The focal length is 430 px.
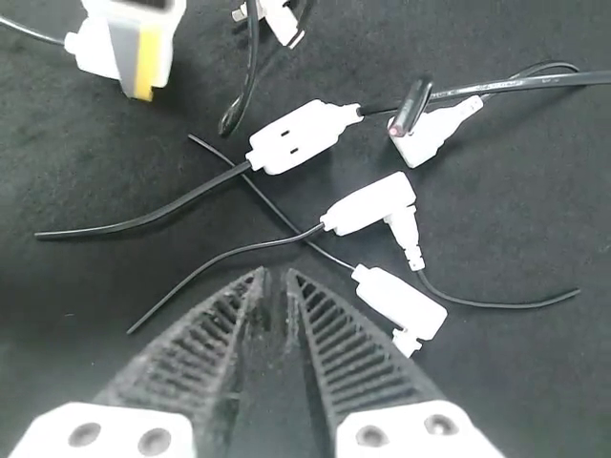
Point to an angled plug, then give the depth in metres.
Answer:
(370, 202), 0.262 metres

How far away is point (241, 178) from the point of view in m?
0.28

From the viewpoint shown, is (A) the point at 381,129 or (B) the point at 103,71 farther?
(A) the point at 381,129

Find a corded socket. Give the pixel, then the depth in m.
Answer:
[303,136], 0.261 m

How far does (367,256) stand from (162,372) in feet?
0.66

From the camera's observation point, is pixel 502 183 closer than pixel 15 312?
No

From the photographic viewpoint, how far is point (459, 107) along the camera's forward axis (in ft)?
0.93

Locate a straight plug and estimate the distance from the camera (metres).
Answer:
(400,302), 0.250 metres

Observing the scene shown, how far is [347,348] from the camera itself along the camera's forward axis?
98 millimetres

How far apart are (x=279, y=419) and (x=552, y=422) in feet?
0.57

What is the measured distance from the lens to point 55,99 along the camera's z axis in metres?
0.27

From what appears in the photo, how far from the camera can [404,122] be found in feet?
0.76

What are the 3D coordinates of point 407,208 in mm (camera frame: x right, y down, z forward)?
(66, -9, 267)

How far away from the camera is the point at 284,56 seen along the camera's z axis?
0.982 ft

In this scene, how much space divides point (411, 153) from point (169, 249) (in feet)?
0.54

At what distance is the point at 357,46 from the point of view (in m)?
0.31

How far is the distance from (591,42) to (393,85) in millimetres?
170

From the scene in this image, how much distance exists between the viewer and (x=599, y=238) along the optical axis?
30.4 cm

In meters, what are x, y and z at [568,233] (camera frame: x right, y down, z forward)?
(0.186, 0.007, 0.301)

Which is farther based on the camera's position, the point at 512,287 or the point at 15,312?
the point at 512,287
